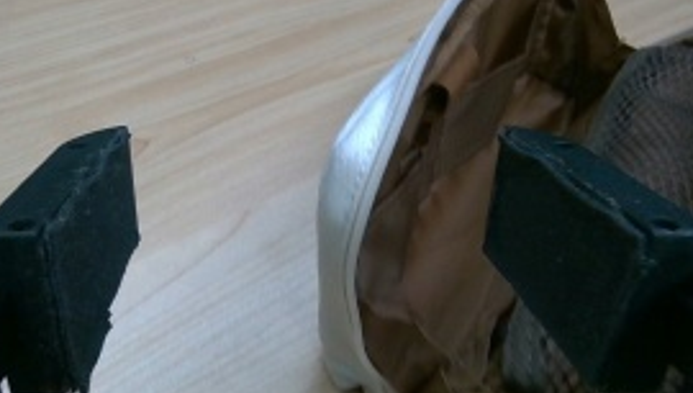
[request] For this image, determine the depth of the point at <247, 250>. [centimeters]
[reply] 23.1 cm
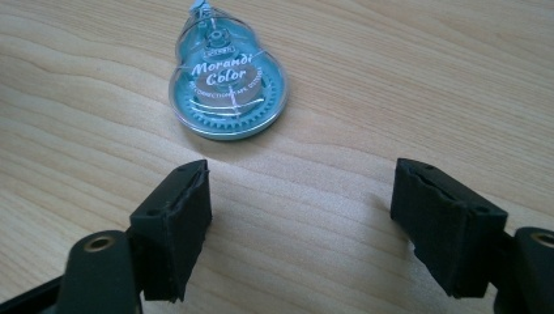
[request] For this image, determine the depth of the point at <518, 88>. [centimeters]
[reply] 14.0 cm
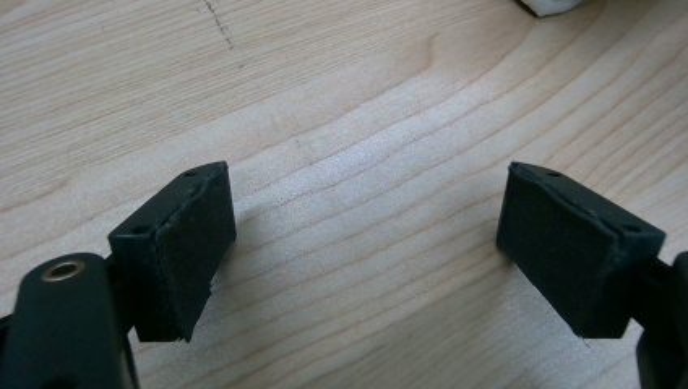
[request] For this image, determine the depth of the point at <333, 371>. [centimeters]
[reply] 9.0 cm
